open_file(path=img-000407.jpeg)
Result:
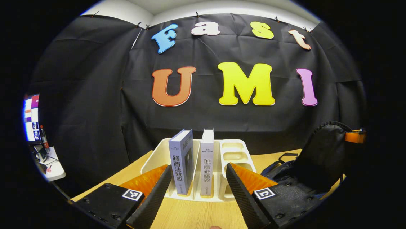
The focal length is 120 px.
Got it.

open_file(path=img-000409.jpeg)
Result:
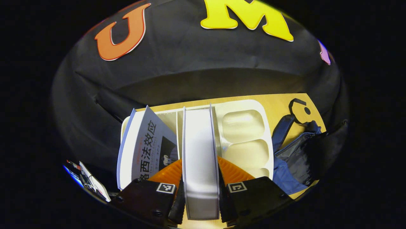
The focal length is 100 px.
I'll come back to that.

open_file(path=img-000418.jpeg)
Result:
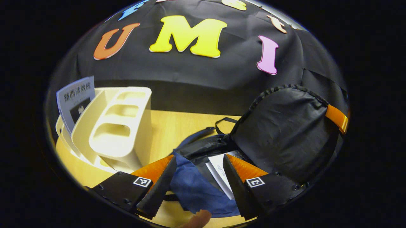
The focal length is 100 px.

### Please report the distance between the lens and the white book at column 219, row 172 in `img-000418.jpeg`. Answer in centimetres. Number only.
22

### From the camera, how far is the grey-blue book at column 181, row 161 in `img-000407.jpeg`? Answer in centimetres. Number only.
30

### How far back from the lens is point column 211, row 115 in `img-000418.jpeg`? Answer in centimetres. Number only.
62

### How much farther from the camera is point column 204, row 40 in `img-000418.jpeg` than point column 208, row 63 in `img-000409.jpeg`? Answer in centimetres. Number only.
6

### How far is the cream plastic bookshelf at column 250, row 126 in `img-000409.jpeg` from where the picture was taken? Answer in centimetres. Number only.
21

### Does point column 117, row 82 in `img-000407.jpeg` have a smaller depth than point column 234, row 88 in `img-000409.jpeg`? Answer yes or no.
no

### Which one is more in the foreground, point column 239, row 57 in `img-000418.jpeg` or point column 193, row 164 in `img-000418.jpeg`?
point column 193, row 164 in `img-000418.jpeg`

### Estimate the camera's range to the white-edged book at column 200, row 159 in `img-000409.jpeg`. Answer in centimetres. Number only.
12

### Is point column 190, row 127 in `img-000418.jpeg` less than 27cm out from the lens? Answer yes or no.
no

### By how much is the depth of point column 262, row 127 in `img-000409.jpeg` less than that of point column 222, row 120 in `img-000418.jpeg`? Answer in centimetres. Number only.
39

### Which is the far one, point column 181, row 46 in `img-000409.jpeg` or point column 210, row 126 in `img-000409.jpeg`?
point column 181, row 46 in `img-000409.jpeg`

